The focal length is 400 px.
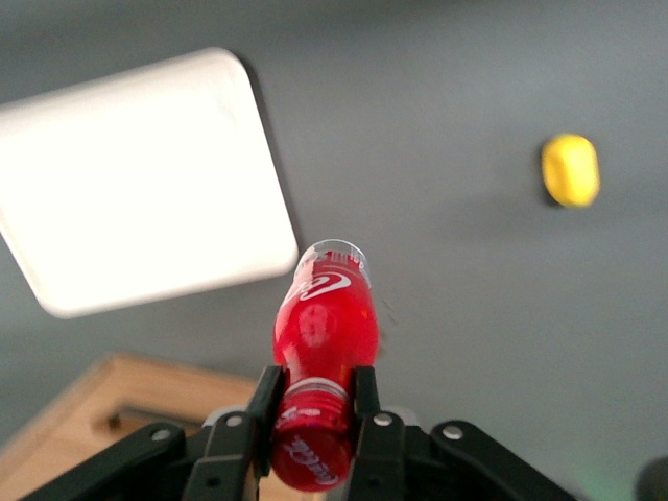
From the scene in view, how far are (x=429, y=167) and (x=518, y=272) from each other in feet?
0.603

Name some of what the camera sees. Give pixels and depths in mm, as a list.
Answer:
- tray (137, 177): 493 mm

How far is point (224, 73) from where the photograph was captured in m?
0.447

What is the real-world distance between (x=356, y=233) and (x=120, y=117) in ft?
1.024

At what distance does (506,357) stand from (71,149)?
0.631 metres

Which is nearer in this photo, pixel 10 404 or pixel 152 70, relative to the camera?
pixel 152 70

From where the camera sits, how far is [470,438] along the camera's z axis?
9.8cm

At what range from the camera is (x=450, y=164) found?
47.4 centimetres

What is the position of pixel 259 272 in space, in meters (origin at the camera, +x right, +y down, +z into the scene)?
(-0.105, 0.029, 0.531)

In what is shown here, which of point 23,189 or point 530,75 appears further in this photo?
point 23,189

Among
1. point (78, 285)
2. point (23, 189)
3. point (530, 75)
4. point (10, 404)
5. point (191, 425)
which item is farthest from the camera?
point (10, 404)

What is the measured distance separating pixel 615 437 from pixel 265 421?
2.312 ft

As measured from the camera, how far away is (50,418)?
47.5cm

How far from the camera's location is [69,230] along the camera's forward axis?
1.713 ft

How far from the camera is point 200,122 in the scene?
0.467m

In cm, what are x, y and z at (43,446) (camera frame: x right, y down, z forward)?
(-32.5, 21.5, 43.8)

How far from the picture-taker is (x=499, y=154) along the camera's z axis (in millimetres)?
468

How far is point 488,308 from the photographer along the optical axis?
540 mm
